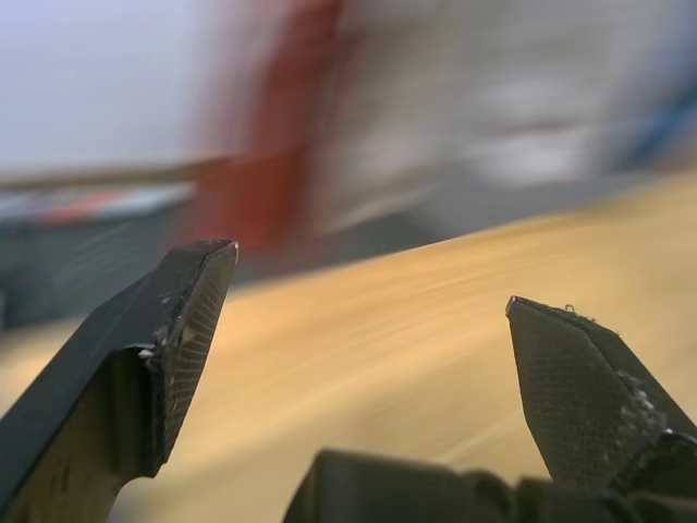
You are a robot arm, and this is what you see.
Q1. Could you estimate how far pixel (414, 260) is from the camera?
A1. 9.1in

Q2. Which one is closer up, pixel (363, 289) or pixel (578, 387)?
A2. pixel (578, 387)

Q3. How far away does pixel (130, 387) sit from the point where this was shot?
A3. 2.4in

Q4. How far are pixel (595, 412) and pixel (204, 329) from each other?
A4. 2.7in

